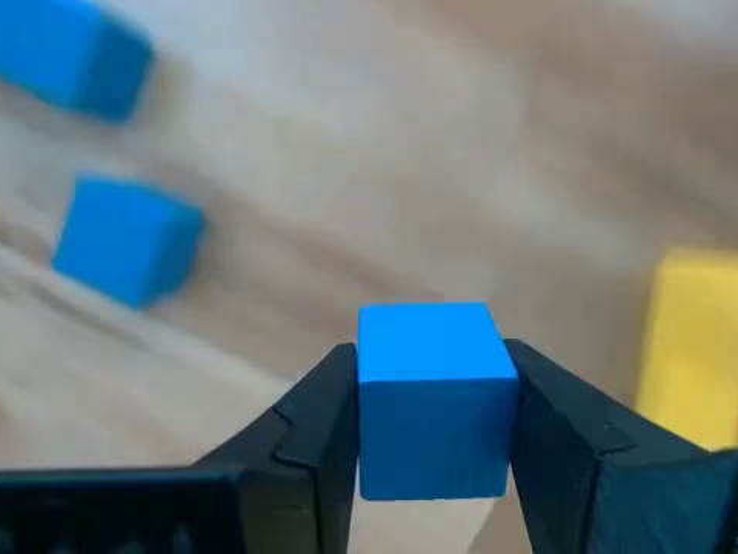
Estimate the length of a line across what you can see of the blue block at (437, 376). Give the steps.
Real size ≈ 3.9 cm
Opposite edges: (436, 305), (440, 497)
Size in the image = √((440 − 436)² + (497 − 305)²) = 192 px
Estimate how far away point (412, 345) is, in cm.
9.8
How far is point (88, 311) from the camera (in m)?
0.187
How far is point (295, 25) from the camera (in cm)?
16.8
